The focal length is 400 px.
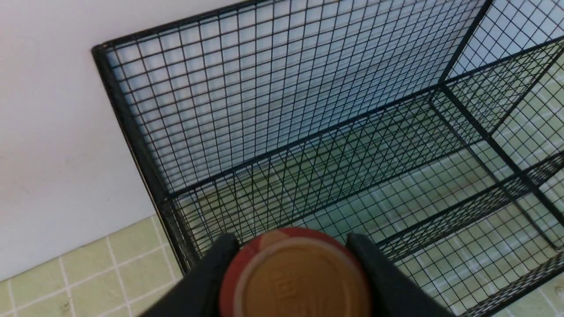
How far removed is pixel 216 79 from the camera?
0.309 metres

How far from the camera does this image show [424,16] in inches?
14.80

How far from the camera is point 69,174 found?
31.9cm

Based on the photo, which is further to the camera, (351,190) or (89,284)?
(351,190)

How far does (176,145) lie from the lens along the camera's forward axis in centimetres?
35.2

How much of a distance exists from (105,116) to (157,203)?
9.0 cm

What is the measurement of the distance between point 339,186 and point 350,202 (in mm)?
23

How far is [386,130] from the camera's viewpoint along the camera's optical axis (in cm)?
51.8

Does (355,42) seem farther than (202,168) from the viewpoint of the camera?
No

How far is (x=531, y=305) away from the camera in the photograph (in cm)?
41.7

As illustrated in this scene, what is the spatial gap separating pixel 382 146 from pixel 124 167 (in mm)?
312

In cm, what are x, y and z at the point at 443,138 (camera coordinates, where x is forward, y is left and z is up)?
(52.3, -20.9, 3.3)

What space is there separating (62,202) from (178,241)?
6.11 inches

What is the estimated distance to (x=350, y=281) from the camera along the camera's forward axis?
8.5cm

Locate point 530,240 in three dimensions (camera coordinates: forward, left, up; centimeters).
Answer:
(45.5, -28.0, -8.7)

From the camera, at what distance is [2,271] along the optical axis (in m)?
0.386

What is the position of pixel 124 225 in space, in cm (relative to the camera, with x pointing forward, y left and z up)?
(43.2, 17.2, -6.7)

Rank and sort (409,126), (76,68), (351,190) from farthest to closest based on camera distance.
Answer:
(409,126)
(351,190)
(76,68)

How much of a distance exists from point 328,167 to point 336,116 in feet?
0.211

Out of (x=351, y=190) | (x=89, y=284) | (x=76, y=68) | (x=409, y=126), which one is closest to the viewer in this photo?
(x=76, y=68)

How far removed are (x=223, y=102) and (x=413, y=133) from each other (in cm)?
29.0

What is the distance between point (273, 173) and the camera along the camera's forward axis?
47.4cm

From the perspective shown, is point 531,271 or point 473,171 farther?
point 473,171
